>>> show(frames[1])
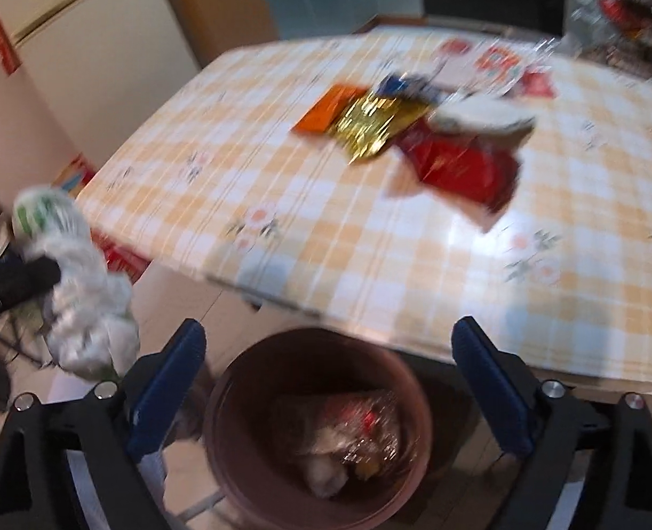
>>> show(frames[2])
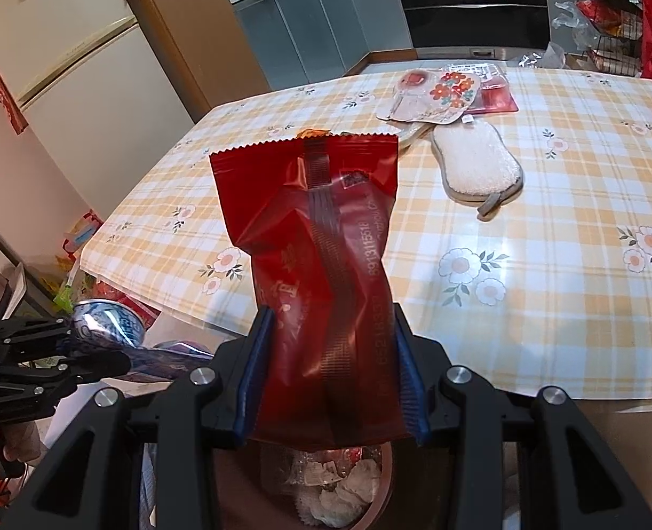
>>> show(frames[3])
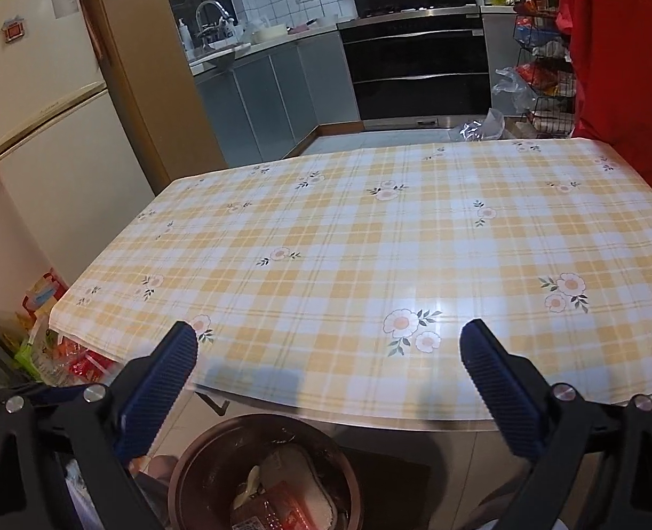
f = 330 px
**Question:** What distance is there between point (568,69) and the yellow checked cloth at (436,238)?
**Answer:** 1.237 m

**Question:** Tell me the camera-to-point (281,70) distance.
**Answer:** I'd say 1.726 m.

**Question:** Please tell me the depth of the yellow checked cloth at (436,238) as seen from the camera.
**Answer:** Roughly 0.433 m from the viewpoint.

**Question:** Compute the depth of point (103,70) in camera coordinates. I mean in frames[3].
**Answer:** It's about 0.773 m away.

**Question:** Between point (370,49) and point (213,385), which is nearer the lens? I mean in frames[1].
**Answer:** Point (370,49) is closest.

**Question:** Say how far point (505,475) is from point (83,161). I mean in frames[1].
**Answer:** About 1.738 m apart.

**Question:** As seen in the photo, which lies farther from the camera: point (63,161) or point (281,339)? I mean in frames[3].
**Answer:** It's point (63,161).

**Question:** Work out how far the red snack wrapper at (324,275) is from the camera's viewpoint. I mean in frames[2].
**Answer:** Roughly 0.108 m from the viewpoint.

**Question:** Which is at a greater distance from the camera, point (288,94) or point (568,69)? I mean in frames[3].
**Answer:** Point (288,94) lies farther out.

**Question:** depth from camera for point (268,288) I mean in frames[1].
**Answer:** About 0.302 m.

